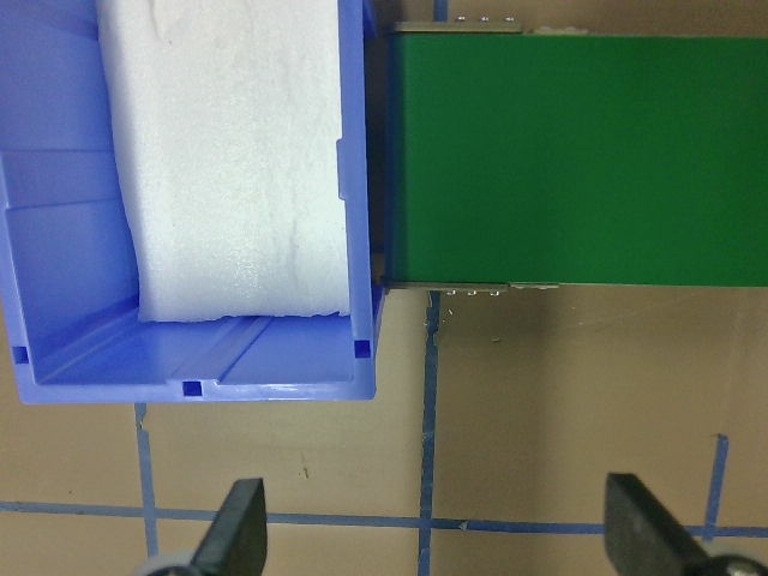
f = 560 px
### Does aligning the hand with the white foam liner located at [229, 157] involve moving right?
no

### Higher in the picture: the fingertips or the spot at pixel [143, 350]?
the spot at pixel [143, 350]

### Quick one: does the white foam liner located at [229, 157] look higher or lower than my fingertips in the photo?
higher

